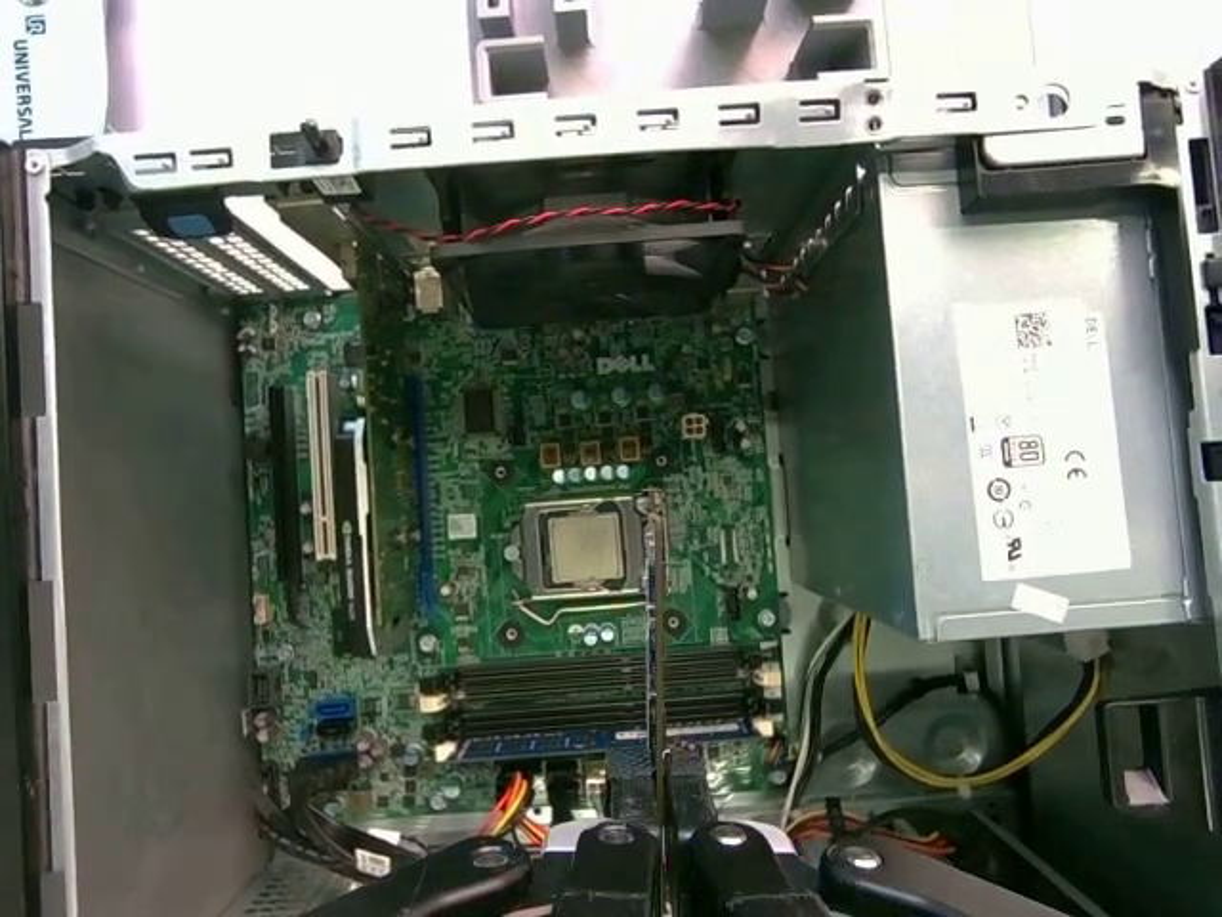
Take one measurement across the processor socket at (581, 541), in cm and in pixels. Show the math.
Actual span ≈ 4.3 cm
Edges: (579, 499), (584, 594)
Span in pixels = √((584 − 579)² + (594 − 499)²) = 95 px
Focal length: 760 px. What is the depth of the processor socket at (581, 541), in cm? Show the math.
Depth = focal length × actual span ÷ span in pixels = 760 × 4.3 ÷ 95 = 34.4 cm
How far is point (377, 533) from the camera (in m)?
0.281
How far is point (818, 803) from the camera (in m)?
0.336
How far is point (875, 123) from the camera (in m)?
0.204
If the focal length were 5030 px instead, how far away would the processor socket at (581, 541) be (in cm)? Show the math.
Depth = focal length × actual span ÷ span in pixels = 5030 × 4.3 ÷ 95 = 227.7 cm
